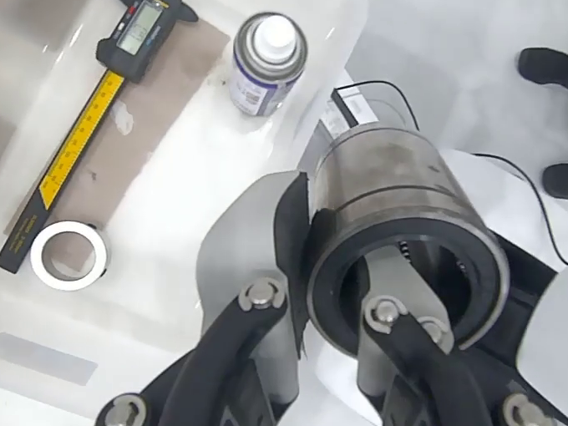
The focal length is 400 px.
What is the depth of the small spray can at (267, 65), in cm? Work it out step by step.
True size ≈ 4.3 cm
Opposite edges: (231, 61), (303, 69)
Apparent size = √((303 - 231)² + (69 - 61)²) = 72 px
Depth = focal length × true size / apparent size = 400 × 4.3 / 72 = 23.9 cm
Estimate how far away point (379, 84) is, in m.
1.115
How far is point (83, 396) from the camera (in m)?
0.217
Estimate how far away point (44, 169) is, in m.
0.287
